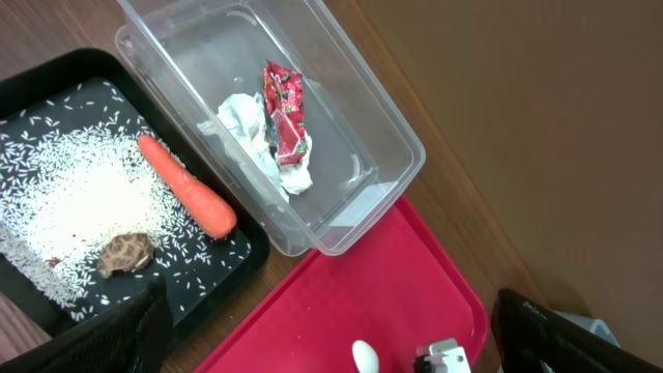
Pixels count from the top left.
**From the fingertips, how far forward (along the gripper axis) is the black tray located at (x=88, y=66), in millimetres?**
About 285 mm, forward only.

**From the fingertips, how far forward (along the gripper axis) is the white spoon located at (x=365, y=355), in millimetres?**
About 218 mm, forward only.

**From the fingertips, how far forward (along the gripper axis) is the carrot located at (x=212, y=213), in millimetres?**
About 226 mm, forward only.

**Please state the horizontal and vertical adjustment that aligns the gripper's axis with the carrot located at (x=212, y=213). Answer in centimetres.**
The in-plane displacement from the gripper axis to the carrot located at (x=212, y=213) amounts to 12.2 cm to the left and 10.4 cm down.

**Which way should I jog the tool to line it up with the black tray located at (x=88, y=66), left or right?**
Confirmed: left.

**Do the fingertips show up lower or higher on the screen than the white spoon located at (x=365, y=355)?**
In the frame, the fingertips appear higher than the white spoon located at (x=365, y=355).

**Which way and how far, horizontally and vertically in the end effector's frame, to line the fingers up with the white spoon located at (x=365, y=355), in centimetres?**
Shift 4.2 cm to the right and 30.9 cm down.

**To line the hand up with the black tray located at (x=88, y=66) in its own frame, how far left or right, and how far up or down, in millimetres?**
To line the gripper up with the black tray located at (x=88, y=66) in its own frame, it should move 247 mm to the left and 34 mm up.

